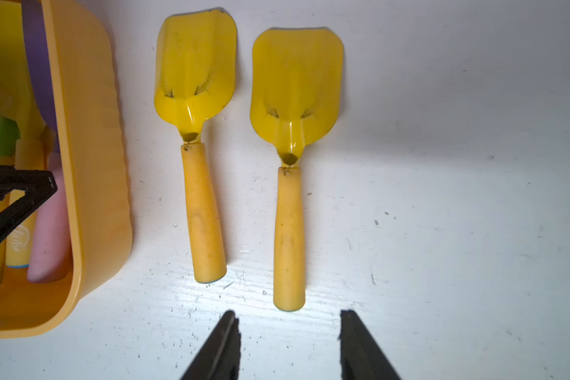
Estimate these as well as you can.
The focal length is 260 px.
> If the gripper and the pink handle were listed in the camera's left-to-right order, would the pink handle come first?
Yes
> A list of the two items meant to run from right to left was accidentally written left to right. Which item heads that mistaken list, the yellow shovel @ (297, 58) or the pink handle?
The pink handle
